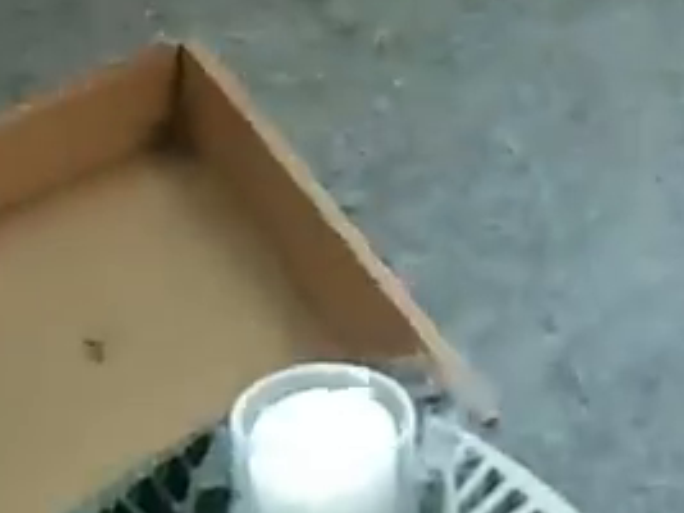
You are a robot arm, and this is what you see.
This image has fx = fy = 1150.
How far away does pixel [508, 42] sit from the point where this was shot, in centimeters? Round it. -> 41 centimeters from the camera.
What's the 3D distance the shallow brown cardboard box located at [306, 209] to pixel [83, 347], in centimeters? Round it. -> About 8 centimeters.
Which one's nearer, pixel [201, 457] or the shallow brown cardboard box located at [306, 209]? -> Pixel [201, 457] is the nearer one.
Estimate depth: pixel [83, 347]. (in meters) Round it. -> 0.34 meters or so.
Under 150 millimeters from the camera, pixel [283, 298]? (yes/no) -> No
